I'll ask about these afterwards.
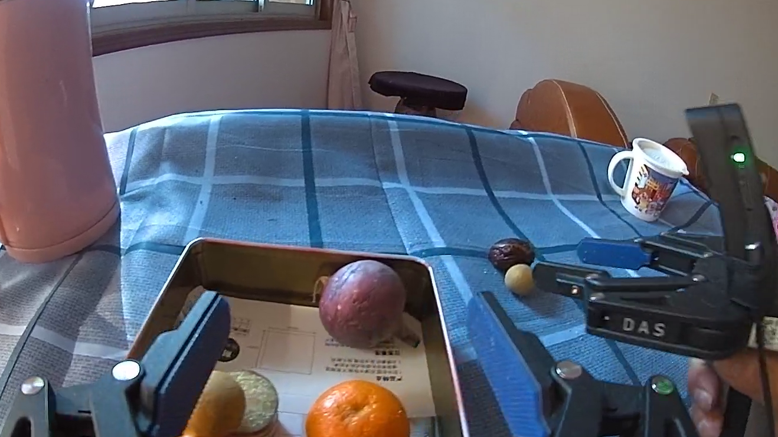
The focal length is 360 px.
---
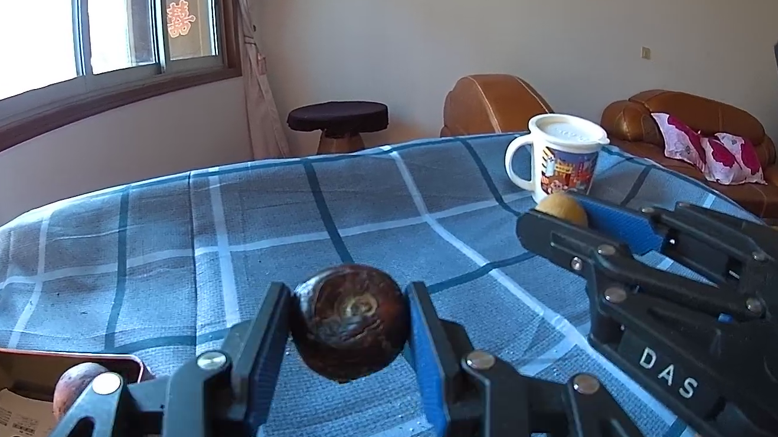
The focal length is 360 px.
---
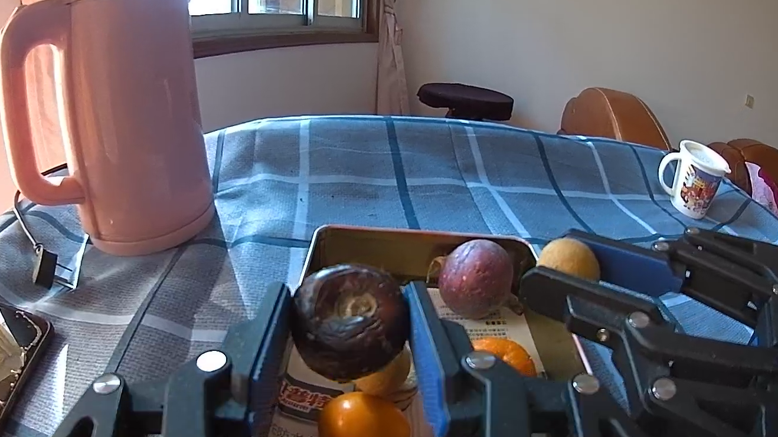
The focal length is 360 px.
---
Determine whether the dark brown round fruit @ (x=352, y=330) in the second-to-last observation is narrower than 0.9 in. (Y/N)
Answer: N
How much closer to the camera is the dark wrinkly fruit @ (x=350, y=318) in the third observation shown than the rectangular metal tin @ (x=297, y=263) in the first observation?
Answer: 4.4 in
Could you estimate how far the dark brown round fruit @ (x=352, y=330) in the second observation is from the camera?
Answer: 4.1 in
